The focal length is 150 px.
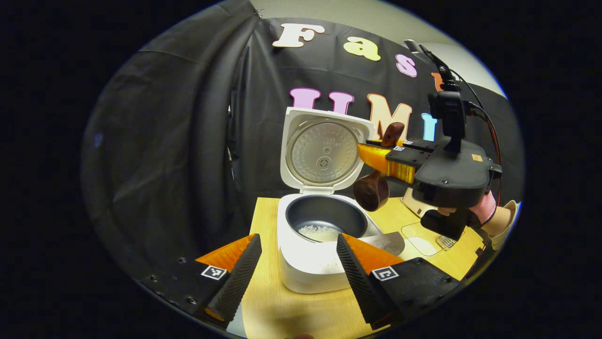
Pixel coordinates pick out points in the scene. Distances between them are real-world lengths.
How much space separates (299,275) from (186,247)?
0.455 m

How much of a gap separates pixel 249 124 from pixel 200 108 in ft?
0.779

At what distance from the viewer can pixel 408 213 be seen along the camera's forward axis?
1.894ft

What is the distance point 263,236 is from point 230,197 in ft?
1.144

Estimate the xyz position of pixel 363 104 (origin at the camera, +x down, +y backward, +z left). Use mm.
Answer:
(-374, -620, -313)

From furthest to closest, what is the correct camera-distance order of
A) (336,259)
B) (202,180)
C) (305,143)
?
(202,180), (305,143), (336,259)

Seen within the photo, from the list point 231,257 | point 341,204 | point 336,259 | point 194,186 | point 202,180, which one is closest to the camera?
point 231,257

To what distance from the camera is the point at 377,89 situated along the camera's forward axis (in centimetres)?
58.9

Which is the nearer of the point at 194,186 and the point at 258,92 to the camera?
the point at 194,186

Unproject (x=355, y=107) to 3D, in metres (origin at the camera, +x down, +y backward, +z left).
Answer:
(-0.356, -0.629, -0.270)

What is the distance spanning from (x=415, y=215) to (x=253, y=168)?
0.839 meters

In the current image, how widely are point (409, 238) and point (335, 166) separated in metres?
0.421

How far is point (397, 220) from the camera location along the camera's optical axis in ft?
1.737

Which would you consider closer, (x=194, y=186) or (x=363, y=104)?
(x=194, y=186)

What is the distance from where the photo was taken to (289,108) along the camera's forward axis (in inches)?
11.62

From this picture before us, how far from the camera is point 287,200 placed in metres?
0.364

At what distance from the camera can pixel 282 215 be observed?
302 millimetres

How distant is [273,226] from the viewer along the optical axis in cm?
44.8

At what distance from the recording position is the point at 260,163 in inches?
26.07

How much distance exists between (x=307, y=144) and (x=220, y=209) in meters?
0.513

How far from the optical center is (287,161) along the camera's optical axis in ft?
1.184

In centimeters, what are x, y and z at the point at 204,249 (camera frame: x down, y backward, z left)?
(37.5, -45.8, 40.9)

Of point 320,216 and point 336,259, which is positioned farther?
point 320,216
